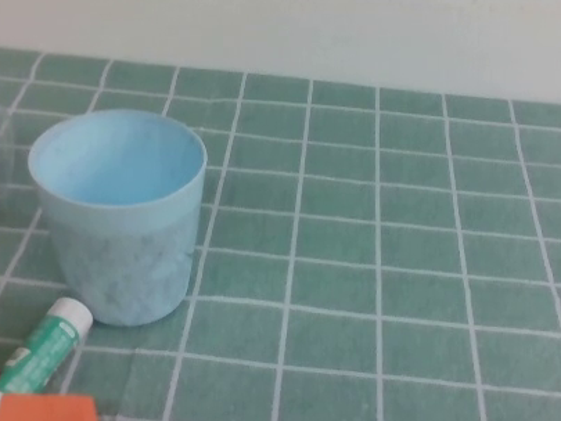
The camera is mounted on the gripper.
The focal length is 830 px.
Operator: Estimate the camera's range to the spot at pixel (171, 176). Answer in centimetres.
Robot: 42.3 cm
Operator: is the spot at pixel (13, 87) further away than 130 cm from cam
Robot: Nope
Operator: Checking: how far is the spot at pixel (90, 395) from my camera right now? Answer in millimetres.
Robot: 385 mm
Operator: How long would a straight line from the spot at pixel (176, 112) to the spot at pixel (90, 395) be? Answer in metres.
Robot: 0.256 m
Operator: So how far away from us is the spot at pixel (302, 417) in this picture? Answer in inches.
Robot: 15.0 in
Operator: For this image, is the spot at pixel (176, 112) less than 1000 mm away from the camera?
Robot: Yep
